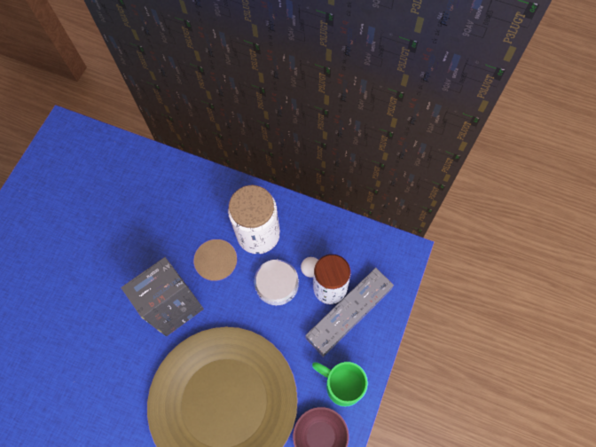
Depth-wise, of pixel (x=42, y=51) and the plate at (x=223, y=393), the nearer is the plate at (x=223, y=393).
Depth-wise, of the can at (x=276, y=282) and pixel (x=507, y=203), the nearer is the can at (x=276, y=282).
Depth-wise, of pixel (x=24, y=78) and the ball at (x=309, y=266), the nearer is the ball at (x=309, y=266).
